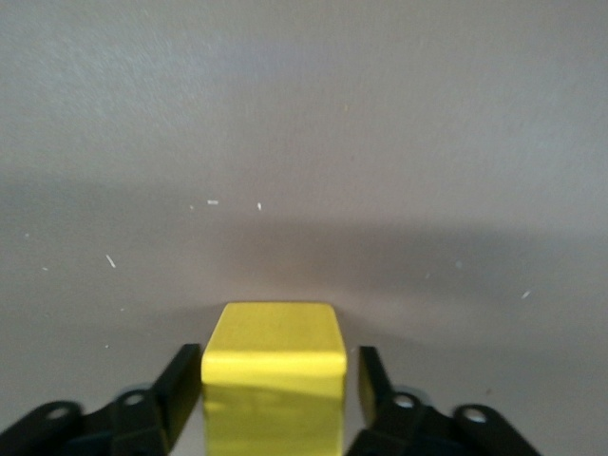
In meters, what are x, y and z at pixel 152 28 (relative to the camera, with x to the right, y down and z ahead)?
(-0.064, -0.083, 0.151)

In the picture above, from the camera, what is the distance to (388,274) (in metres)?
0.172

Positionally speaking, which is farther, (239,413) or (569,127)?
(569,127)

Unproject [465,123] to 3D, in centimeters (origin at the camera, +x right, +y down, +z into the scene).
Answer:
(6.9, -4.7, 16.0)

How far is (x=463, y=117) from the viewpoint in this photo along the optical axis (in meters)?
0.159

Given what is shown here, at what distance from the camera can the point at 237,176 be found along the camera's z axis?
0.162 metres

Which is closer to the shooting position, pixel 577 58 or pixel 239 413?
pixel 239 413

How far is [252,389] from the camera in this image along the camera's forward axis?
123 mm

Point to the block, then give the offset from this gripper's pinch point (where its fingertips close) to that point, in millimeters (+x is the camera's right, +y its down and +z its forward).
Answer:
(274, 375), offset (0, -11, -41)

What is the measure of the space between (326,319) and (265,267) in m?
0.037

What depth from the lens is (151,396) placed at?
0.115m

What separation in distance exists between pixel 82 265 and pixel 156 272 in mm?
34

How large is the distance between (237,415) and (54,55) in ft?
0.529

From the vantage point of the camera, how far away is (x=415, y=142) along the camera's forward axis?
0.529ft

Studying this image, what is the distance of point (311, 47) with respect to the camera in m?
0.153

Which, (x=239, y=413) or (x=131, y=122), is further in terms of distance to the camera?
(x=131, y=122)

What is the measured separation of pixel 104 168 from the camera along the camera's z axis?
0.528ft
